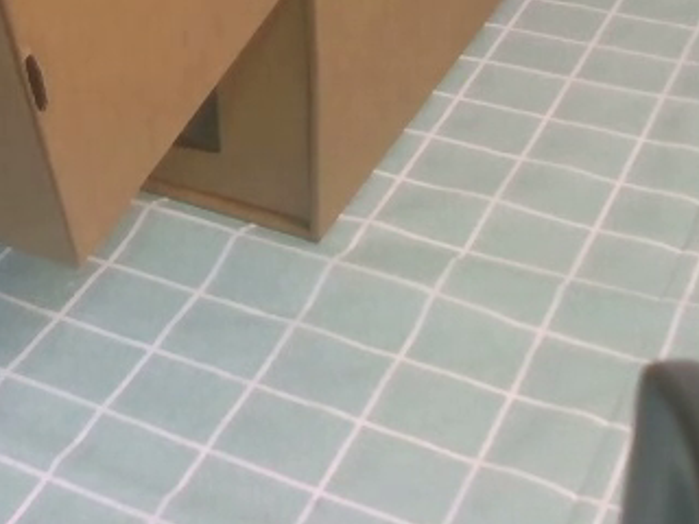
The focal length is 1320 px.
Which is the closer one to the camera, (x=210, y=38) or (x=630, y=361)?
(x=210, y=38)

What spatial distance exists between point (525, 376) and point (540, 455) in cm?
4.2

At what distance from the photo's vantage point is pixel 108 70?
0.380 meters

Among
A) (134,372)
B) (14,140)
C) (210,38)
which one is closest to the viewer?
(14,140)

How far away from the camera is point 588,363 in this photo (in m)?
0.554

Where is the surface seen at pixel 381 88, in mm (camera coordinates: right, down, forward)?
(15, -82, 624)

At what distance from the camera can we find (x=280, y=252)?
60.4cm

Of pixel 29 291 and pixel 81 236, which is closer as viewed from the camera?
pixel 81 236

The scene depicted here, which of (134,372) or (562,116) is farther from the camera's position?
(562,116)

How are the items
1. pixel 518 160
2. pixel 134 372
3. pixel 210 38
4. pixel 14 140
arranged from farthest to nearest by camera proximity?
pixel 518 160
pixel 134 372
pixel 210 38
pixel 14 140

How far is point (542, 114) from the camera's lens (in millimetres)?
692

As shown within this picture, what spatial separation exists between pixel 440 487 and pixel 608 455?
66 mm

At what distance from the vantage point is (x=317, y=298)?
1.905 feet

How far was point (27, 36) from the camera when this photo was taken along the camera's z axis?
0.333 metres

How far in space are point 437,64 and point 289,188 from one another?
14.2 centimetres

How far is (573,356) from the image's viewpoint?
557 millimetres

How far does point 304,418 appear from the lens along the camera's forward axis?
1.725 feet

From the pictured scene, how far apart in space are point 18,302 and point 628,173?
297mm

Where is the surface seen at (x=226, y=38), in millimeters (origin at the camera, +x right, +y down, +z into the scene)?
(-43, -78, 455)

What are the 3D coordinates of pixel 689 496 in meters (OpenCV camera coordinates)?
(0.024, 0.017, 0.100)

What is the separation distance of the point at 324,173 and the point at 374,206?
48mm

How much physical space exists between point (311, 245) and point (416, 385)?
0.321 ft

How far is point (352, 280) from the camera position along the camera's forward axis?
0.590 metres
